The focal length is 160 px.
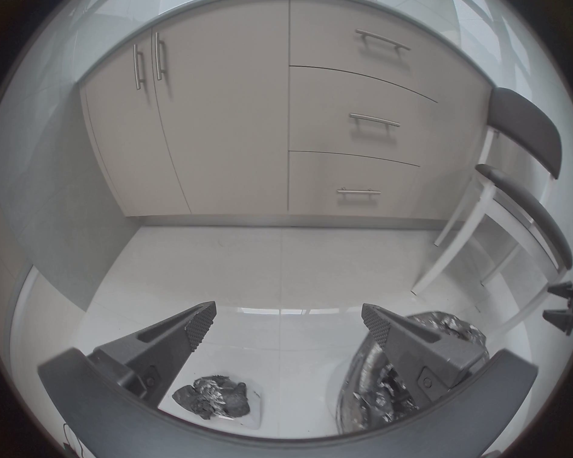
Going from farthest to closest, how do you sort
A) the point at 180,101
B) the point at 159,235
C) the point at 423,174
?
1. the point at 159,235
2. the point at 423,174
3. the point at 180,101

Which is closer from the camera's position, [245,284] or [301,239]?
[245,284]

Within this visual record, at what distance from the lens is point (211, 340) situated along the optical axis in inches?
13.16

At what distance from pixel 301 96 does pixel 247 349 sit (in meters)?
0.65

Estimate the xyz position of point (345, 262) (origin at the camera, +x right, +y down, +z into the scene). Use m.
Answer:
(0.214, 0.121, 0.538)

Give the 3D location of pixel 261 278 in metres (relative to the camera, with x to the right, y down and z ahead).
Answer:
(-0.082, 0.160, 0.491)

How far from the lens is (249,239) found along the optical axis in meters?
0.62

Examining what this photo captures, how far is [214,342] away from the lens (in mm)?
331

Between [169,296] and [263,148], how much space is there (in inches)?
21.67

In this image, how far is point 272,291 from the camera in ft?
1.50

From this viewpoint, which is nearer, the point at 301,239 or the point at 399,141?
the point at 399,141

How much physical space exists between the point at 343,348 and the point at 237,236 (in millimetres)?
545

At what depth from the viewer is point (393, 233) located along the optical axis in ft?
2.16

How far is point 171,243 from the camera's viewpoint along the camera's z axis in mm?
592

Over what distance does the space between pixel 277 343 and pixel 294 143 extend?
1.741 feet

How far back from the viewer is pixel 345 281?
1.572 ft

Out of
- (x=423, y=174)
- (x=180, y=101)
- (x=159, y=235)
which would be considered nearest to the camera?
(x=180, y=101)

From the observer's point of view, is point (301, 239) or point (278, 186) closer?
point (278, 186)

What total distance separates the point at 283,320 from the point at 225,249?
34.2 cm

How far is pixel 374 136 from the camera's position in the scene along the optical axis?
0.37 m

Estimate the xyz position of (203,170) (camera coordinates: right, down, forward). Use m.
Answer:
(-0.263, -0.187, 0.440)

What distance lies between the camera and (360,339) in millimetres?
342

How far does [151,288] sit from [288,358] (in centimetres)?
50.9
